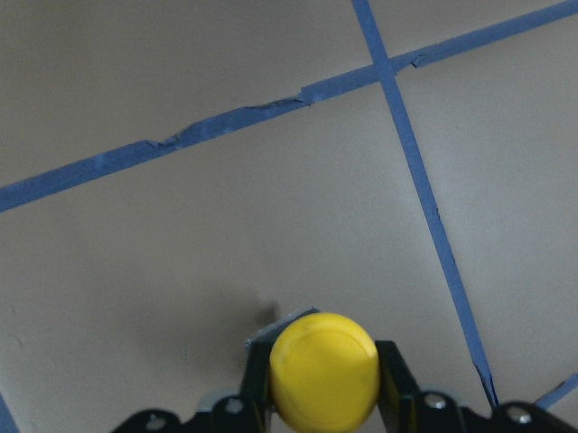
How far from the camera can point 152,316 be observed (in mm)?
199

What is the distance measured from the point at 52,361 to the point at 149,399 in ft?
0.154

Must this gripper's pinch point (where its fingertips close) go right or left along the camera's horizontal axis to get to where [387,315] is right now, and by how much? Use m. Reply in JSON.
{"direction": "right", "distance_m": 0.043}

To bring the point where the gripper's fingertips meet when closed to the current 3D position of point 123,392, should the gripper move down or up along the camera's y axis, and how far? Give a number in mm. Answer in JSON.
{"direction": "down", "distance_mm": 25}

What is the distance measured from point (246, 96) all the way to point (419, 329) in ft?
0.539

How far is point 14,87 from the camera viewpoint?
0.180 metres

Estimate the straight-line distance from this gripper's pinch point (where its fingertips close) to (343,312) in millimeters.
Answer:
72

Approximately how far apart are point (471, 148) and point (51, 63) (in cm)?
22.9

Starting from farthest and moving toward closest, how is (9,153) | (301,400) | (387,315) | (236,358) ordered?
(387,315) > (236,358) > (9,153) > (301,400)

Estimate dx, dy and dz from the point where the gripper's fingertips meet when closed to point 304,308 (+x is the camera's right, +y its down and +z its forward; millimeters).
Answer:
(-5, -10, 62)

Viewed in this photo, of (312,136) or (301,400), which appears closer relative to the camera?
(301,400)

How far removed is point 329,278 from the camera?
22.7cm

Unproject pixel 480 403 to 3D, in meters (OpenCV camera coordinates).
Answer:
(0.116, 0.119, 0.259)

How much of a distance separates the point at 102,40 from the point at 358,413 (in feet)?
0.620

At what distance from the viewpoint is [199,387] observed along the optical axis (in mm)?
207

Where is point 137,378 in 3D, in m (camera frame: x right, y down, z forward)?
(-0.074, 0.078, 0.198)

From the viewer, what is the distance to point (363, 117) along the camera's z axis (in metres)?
0.231

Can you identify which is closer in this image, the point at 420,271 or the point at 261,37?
the point at 261,37

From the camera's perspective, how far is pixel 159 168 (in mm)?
199

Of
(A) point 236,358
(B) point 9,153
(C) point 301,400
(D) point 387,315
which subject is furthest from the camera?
(D) point 387,315

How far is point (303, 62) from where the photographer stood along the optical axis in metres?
0.220

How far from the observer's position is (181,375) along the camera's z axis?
20.4 cm

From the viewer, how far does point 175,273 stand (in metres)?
0.202

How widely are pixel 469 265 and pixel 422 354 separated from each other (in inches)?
2.40

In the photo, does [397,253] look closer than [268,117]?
No

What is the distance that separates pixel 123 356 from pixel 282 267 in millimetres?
87

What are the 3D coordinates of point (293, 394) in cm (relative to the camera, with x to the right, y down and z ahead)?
(0.0, 5.9, 13.6)
